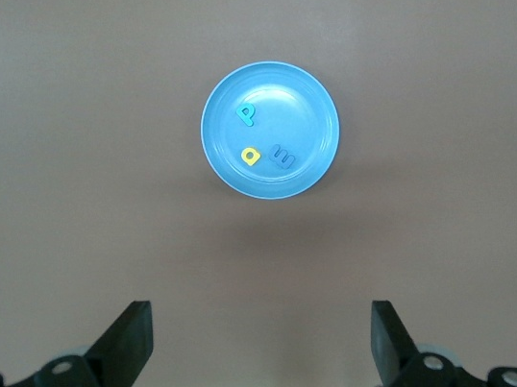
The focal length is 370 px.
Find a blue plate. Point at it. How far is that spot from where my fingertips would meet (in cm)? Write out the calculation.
Where the fingertips would meet: pixel (263, 309), depth ≈ 16.4 cm
Blue plate: pixel (269, 128), depth ≈ 54.9 cm
Forward = object depth - fingertip depth = 54.9 - 16.4 = 38.5 cm
Right of the fingertips ≈ -1.5 cm
Down from the fingertips ≈ -12.1 cm
Total distance = √(forward² + right² + down²) = √(38.5² + (-1.5)² + (-12.1)²) = 40.4 cm
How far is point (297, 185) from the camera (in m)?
0.550
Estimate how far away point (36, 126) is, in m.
0.559
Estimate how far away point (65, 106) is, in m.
0.553
